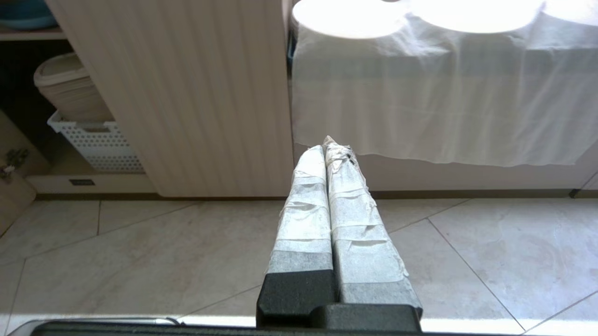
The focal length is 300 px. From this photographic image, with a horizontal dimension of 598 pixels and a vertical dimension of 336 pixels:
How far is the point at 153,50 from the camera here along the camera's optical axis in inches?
22.55

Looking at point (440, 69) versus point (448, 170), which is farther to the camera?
point (448, 170)

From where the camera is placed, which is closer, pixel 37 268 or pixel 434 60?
pixel 434 60

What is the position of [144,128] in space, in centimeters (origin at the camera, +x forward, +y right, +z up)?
(71.1, -37.4, 9.7)

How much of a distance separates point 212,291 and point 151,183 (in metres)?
0.382

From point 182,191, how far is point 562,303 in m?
1.009

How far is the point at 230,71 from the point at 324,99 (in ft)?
0.662

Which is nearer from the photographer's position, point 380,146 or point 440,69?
point 440,69

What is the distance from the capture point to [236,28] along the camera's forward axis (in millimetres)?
540

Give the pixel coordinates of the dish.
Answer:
(21, 14)

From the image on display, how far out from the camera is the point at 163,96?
2.121 feet

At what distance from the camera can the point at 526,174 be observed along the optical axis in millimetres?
815

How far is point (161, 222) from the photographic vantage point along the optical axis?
889mm

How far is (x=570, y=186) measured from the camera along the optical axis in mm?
862

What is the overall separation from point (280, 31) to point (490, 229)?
75.9cm

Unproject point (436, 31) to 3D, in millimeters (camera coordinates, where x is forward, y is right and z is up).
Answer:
(605, 278, 281)

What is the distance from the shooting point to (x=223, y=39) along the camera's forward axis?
55.6 cm

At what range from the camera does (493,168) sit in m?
0.798
